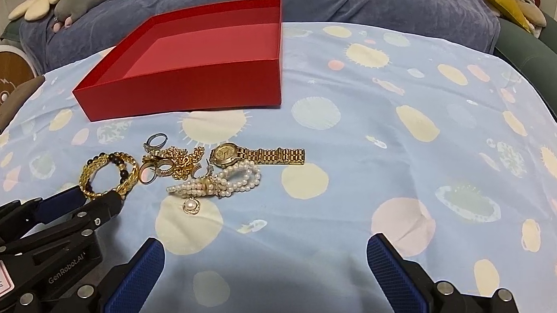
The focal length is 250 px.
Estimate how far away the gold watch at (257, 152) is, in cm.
20.3
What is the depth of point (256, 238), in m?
0.155
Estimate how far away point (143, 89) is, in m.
0.220
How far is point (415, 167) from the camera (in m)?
0.178
